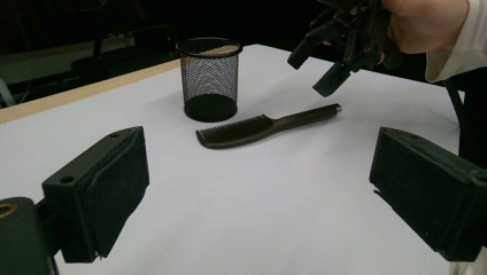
What is the real-world size of the cup at 205,109 at its longest?
[A] 128 millimetres
[B] 75 millimetres
[C] 44 millimetres
A
How wide should I open the fingers to get around the cup at 205,109?
[A] 75 millimetres
[B] 37 millimetres
A
